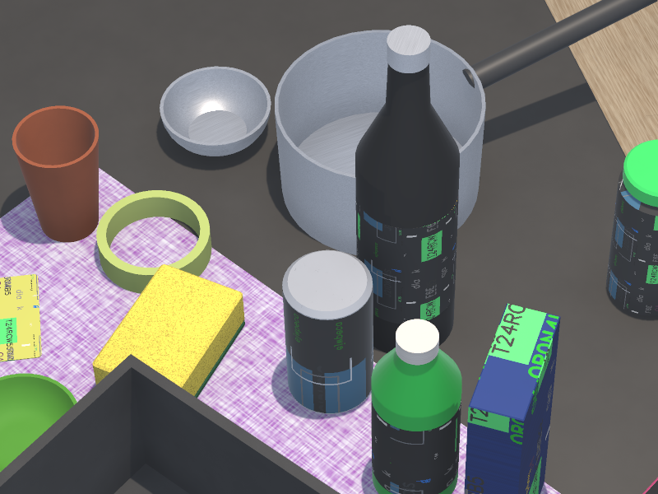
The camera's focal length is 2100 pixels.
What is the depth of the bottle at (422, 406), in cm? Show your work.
True size ≈ 6.3 cm
Opposite edges: (371, 406), (461, 406)
Size in the image = 461 - 371 = 90 px
Depth = focal length × true size / size in the image = 2100 × 6.3 / 90 = 147.0 cm
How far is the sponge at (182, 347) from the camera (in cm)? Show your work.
True size ≈ 8.1 cm
Opposite edges: (128, 311), (215, 369)
Size in the image = √((215 - 128)² + (369 - 311)²) = 105 px
Depth = focal length × true size / size in the image = 2100 × 8.1 / 105 = 162.0 cm
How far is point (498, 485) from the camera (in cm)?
141.6
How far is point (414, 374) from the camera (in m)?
1.445
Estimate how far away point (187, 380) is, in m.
1.580
